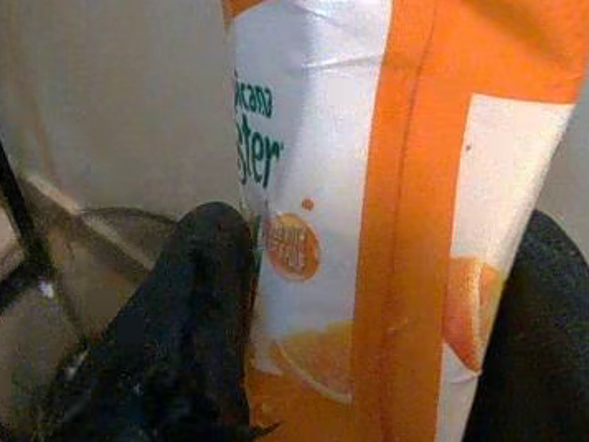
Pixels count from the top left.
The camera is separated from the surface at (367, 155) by 6.5 centimeters.
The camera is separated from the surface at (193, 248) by 7.7 centimeters.
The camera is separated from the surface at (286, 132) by 6.8 centimeters.
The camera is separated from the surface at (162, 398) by 6.3 centimeters.
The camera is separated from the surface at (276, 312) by 7.4 centimeters.
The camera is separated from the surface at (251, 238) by 8.2 centimeters.
